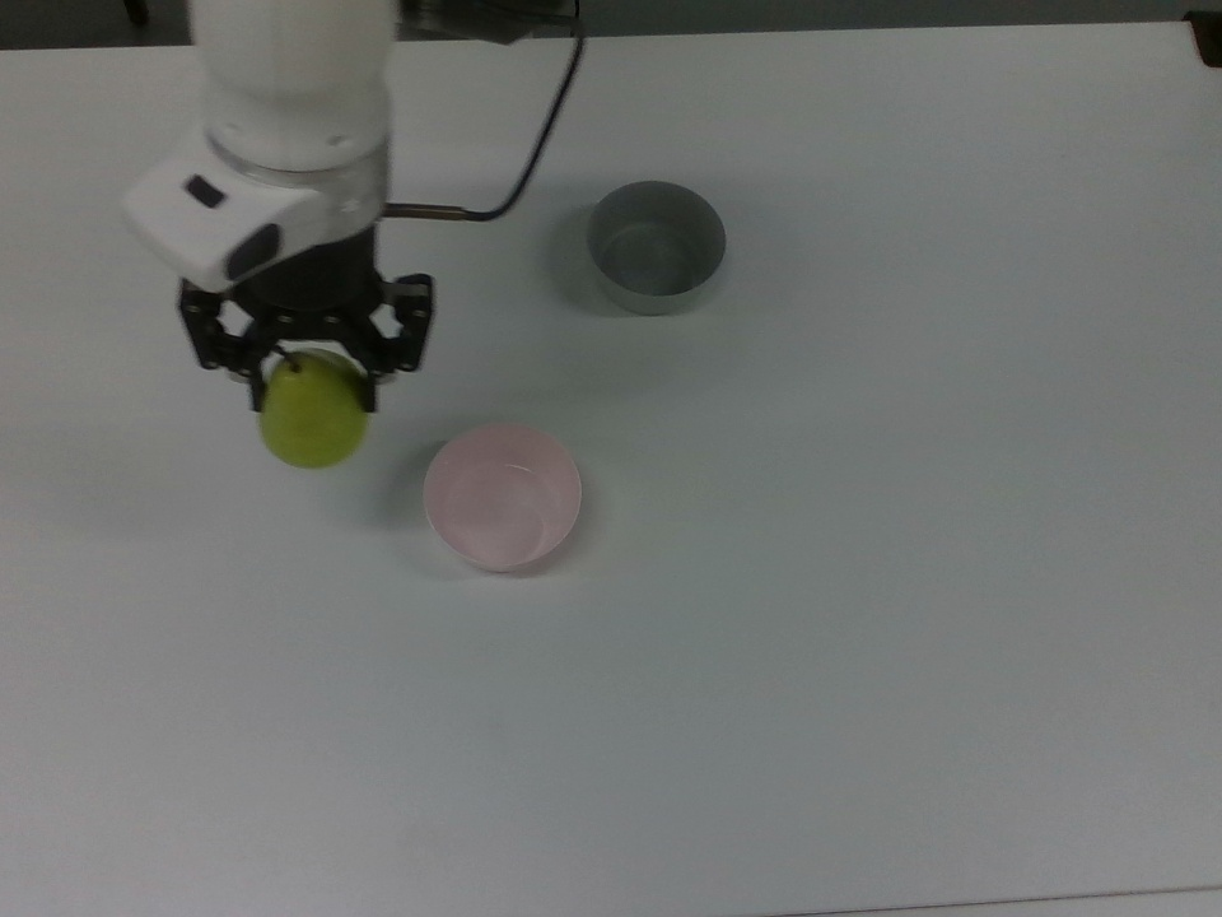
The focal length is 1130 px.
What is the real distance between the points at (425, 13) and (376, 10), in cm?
8.0
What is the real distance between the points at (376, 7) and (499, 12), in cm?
8.6
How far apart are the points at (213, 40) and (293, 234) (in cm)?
9.7
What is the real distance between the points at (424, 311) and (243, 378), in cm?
12.8
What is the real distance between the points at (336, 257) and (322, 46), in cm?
13.1
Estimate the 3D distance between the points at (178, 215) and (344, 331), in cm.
14.3
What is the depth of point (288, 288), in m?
0.589
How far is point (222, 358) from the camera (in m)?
0.673
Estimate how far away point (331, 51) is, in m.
0.472
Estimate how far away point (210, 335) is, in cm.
64.8
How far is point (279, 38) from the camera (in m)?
0.461
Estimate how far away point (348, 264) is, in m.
0.589
